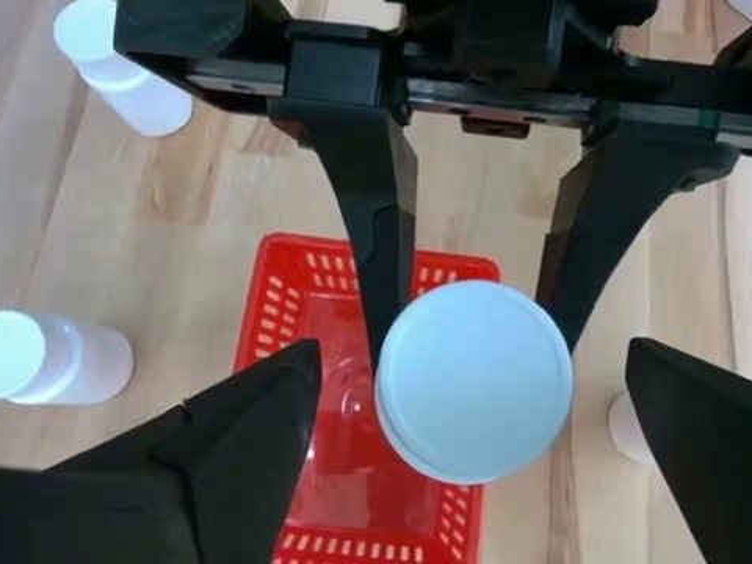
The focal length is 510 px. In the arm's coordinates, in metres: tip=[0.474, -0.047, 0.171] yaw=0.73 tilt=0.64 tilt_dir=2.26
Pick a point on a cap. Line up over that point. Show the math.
Cap: at (475, 375)
Going straight down, the gripper lands at: (488, 367)
Gap right in the picture ≈ -0.005 m
Gap up in the picture ≈ -0.002 m
Picture right, in the arm's axes = (cos(yaw), sin(yaw)) = (cos(0.73), sin(0.73)) = (0.745, 0.667)
Picture up, in the arm's axes = (-sin(yaw), cos(yaw)) = (-0.667, 0.745)
Move = gap right · picture right + gap up · picture up = -0.005 · (0.745, 0.667) + (-0.002) · (-0.667, 0.745) = (-0.002, -0.005) m
Goal = tip + move = (0.474, -0.047) + (-0.002, -0.005) = (0.472, -0.052) m
Distance to move = √((-0.002)² + (-0.005)²) = 0.005 m
Lined up before moving (within 0.02 m)? 0.005 < 0.02, so yes
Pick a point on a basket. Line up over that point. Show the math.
Basket: at (373, 514)
Going straight down, the gripper lands at: (488, 367)
Gap right in the picture ≈ -0.038 m
Gap up in the picture ≈ -0.055 m
Picture right, in the arm's axes = (cos(yaw), sin(yaw)) = (cos(0.73), sin(0.73)) = (0.745, 0.667)
Picture up, in the arm's axes = (-sin(yaw), cos(yaw)) = (-0.667, 0.745)
Move = gap right · picture right + gap up · picture up = -0.038 · (0.745, 0.667) + (-0.055) · (-0.667, 0.745) = (0.008, -0.066) m
Goal = tip + move = (0.474, -0.047) + (0.008, -0.066) = (0.482, -0.113) m
Distance to move = √(0.008² + (-0.066)²) = 0.066 m
Lined up before moving (within 0.02 m)? 0.066 ≥ 0.02, so no
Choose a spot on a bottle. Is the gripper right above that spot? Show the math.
Bottle: at (32, 359)
Going straight down, the gripper lands at: (488, 367)
Gap right in the picture ≈ -0.171 m
Gap up in the picture ≈ 0.014 m
Picture right, in the arm's axes = (cos(yaw), sin(yaw)) = (cos(0.73), sin(0.73)) = (0.745, 0.667)
Picture up, in the arm's axes = (-sin(yaw), cos(yaw)) = (-0.667, 0.745)
Move = gap right · picture right + gap up · picture up = -0.171 · (0.745, 0.667) + 0.014 · (-0.667, 0.745) = (-0.137, -0.104) m
Goal = tip + move = (0.474, -0.047) + (-0.137, -0.104) = (0.337, -0.151) m
Distance to move = √((-0.137)² + (-0.104)²) = 0.172 m
Lined up (within 0.02 m)? 0.172 ≥ 0.02, so no
